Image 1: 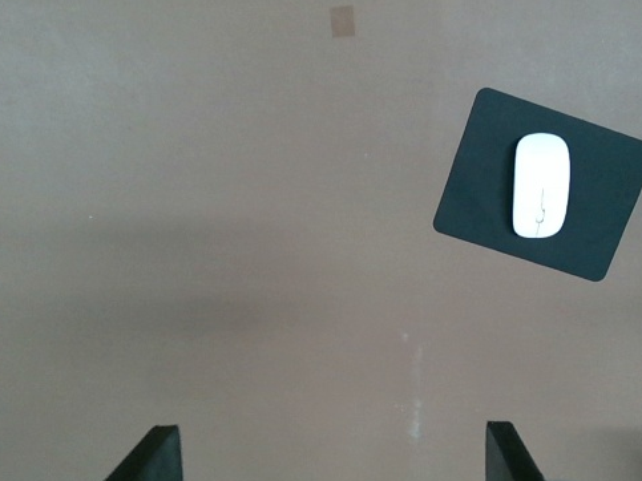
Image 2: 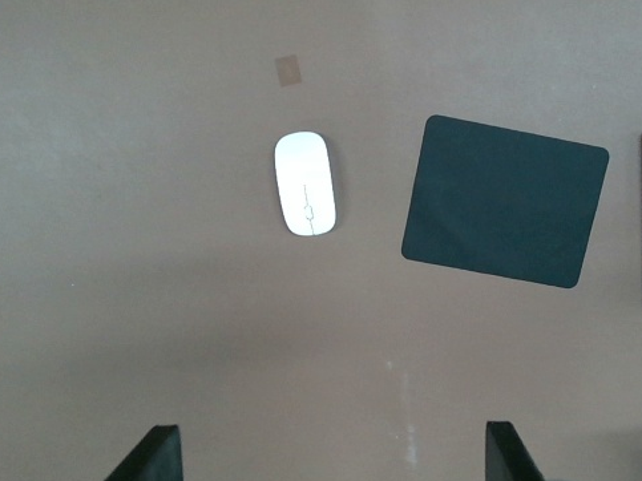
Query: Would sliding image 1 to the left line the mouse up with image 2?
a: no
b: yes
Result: b
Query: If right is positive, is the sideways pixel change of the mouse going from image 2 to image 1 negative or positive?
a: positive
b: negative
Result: a
